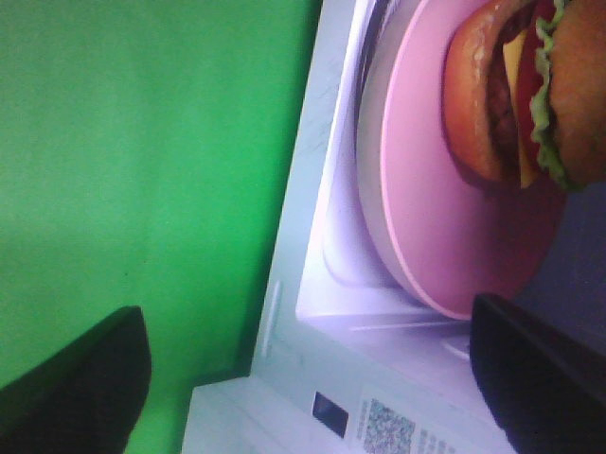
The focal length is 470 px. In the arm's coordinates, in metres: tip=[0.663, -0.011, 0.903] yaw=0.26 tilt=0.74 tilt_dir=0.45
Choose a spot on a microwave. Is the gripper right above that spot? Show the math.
Microwave: at (361, 371)
Where the gripper would land: (103, 226)
Error right in the image ≈ 0.064 m
Error up in the image ≈ -0.053 m
Image right, in the arm's axes = (cos(yaw), sin(yaw)) = (cos(0.26), sin(0.26)) = (0.966, 0.257)
Image up, in the arm's axes = (-sin(yaw), cos(yaw)) = (-0.257, 0.966)
Move = error right * image right + error up * image up = 0.064 * (0.966, 0.257) + (-0.053) * (-0.257, 0.966) = (0.075, -0.035) m
Goal = tip + move = (0.663, -0.011) + (0.075, -0.035) = (0.738, -0.046) m
Distance to move = sqrt(0.075^2 + (-0.035)^2) = 0.083 m
Lined up (within 0.02 m)? 0.083 >= 0.02, so no
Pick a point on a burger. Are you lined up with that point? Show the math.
Burger: at (525, 94)
Where the gripper would land: (103, 226)
Error right in the image ≈ 0.168 m
Error up in the image ≈ 0.061 m
Image right, in the arm's axes = (cos(yaw), sin(yaw)) = (cos(0.26), sin(0.26)) = (0.966, 0.257)
Image up, in the arm's axes = (-sin(yaw), cos(yaw)) = (-0.257, 0.966)
Move = error right * image right + error up * image up = 0.168 * (0.966, 0.257) + 0.061 * (-0.257, 0.966) = (0.147, 0.102) m
Goal = tip + move = (0.663, -0.011) + (0.147, 0.102) = (0.810, 0.091) m
Distance to move = sqrt(0.147^2 + 0.102^2) = 0.179 m
Lined up (within 0.02 m)? 0.179 >= 0.02, so no
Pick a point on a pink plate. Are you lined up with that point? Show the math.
Pink plate: at (455, 235)
Where the gripper would land: (103, 226)
Error right in the image ≈ 0.191 m
Error up in the image ≈ -0.025 m
Image right, in the arm's axes = (cos(yaw), sin(yaw)) = (cos(0.26), sin(0.26)) = (0.966, 0.257)
Image up, in the arm's axes = (-sin(yaw), cos(yaw)) = (-0.257, 0.966)
Move = error right * image right + error up * image up = 0.191 * (0.966, 0.257) + (-0.025) * (-0.257, 0.966) = (0.191, 0.025) m
Goal = tip + move = (0.663, -0.011) + (0.191, 0.025) = (0.854, 0.014) m
Distance to move = sqrt(0.191^2 + 0.025^2) = 0.193 m
Lined up (within 0.02 m)? 0.193 >= 0.02, so no
